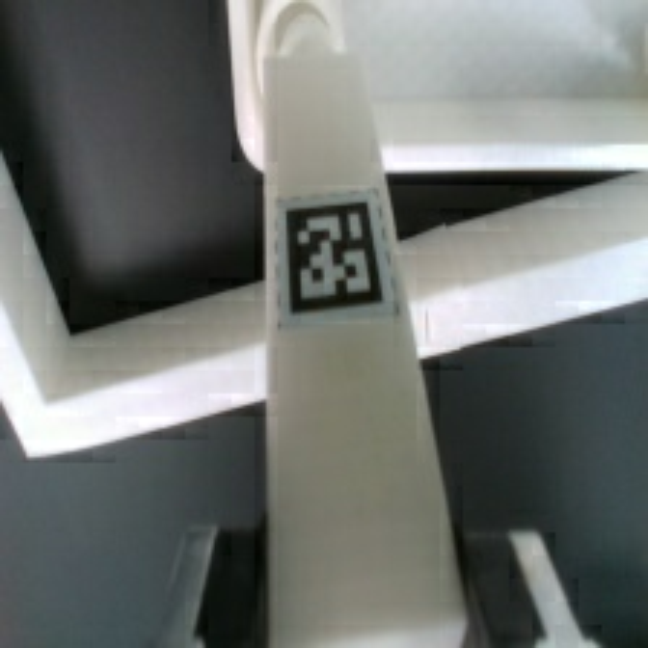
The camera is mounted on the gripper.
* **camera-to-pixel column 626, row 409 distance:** 28.5 cm
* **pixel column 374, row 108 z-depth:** 20.1 cm
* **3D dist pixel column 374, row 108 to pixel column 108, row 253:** 14.0 cm
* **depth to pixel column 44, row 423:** 23.0 cm
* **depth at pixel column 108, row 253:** 23.3 cm
